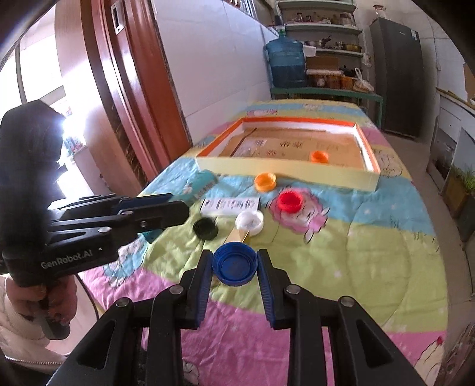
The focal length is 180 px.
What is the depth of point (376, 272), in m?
0.13
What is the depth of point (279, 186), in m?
0.25
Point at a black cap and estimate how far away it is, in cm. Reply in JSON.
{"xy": [205, 228], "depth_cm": 21.3}
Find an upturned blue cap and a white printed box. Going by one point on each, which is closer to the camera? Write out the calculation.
Upturned blue cap: pixel (234, 263), depth ≈ 11.7 cm
White printed box: pixel (230, 206), depth ≈ 23.0 cm
Comparison: 11.7 < 23.0
Answer: upturned blue cap
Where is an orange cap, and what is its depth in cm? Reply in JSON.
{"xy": [265, 181], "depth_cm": 26.2}
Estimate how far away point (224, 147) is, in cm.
38.2
